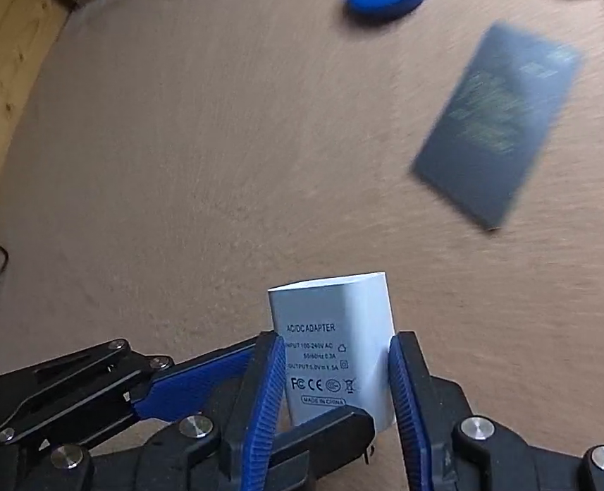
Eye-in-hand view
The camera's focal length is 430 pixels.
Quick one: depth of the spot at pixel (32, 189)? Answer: ~38.2 centimeters.
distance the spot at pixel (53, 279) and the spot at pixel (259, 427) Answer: ~30.5 centimeters.
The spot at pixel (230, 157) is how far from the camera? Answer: ~24.5 centimeters.
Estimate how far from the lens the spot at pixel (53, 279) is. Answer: ~31.7 centimeters.
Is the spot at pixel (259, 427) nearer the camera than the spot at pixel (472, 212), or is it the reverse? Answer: The spot at pixel (259, 427).
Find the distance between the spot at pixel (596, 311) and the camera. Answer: ~13.5 centimeters.
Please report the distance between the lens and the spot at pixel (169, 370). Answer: ~13.3 centimeters.
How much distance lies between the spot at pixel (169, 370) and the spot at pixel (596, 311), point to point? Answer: ~15.4 centimeters.
